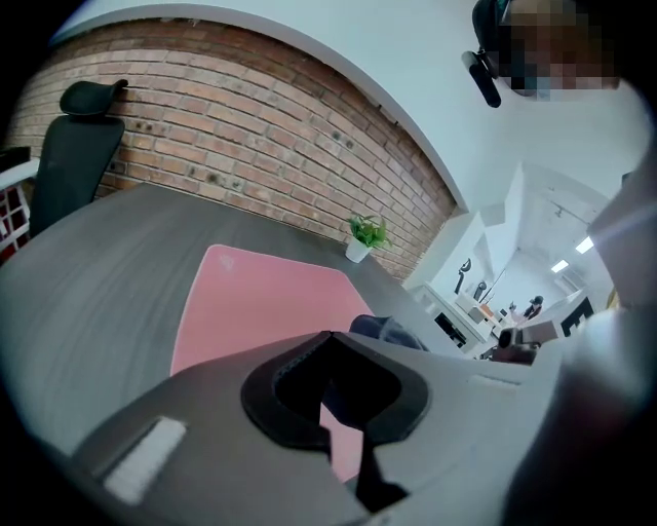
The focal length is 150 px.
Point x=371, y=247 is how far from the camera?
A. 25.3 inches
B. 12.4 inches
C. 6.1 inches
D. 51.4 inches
A.
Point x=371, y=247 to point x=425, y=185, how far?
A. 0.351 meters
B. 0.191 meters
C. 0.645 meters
C.
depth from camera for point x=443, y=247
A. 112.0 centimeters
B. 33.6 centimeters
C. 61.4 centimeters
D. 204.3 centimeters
A.
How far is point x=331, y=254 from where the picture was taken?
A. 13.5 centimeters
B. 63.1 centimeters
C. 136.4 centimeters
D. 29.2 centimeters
B.
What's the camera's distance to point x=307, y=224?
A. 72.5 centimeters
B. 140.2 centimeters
A.
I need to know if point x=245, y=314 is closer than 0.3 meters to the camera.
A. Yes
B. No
A.
